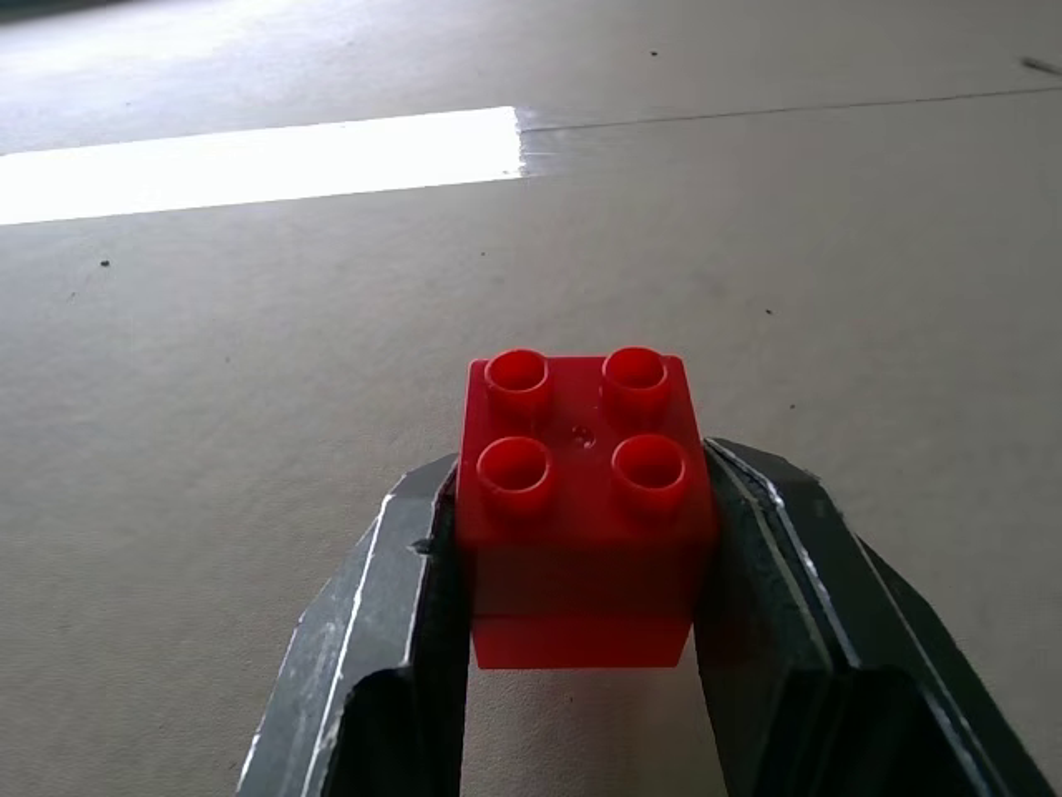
1. Report the depth value at the red cube at <581, 484>. Answer in cm. Just the number.
7.7
2. What width must the gripper clear to close on the red cube at <581, 484>, in cm? Just the number.
3.0
3. how long is the thing, the red cube at <581, 484>
Answer in cm. Just the number.
4.3
